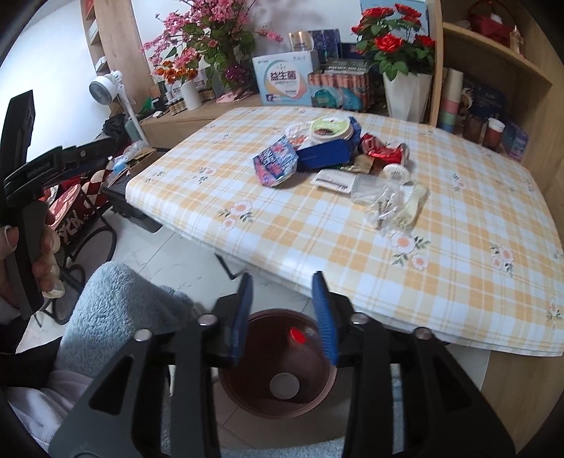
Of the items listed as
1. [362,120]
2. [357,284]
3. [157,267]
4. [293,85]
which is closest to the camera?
[357,284]

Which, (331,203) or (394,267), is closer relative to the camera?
(394,267)

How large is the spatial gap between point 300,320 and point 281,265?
0.241 m

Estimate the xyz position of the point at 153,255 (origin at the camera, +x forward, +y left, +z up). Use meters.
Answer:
(1.002, 0.686, -0.159)

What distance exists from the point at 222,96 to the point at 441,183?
1243mm

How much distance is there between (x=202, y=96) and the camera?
1.220 m

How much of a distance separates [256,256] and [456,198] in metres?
0.376

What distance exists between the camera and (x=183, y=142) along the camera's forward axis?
661 millimetres

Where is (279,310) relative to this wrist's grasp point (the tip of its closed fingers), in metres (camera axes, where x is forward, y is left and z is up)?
(0.347, 0.008, -0.159)

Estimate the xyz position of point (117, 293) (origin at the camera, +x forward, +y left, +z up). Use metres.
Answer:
(0.291, 0.296, -0.121)

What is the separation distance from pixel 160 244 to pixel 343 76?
1.150 m

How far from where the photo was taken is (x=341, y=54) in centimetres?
66.5

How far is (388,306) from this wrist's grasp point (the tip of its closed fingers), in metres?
0.173

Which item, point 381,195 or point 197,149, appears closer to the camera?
point 381,195

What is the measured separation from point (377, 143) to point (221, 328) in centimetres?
43.8

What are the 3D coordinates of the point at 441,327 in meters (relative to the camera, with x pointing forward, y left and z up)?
(0.192, -0.195, -0.125)

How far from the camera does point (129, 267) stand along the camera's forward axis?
364 millimetres

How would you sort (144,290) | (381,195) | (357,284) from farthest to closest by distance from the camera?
(144,290) > (381,195) > (357,284)

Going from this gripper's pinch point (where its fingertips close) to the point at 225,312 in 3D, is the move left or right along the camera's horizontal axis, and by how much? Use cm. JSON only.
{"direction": "left", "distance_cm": 2.5}

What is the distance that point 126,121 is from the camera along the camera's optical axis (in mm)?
1358

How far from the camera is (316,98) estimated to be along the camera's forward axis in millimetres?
677

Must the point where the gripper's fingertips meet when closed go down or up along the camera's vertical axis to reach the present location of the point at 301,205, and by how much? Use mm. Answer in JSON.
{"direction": "up", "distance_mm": 70}

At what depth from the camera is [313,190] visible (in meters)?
0.376

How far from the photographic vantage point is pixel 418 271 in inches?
9.49

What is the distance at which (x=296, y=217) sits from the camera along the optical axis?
0.340 metres

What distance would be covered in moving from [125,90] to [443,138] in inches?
79.22
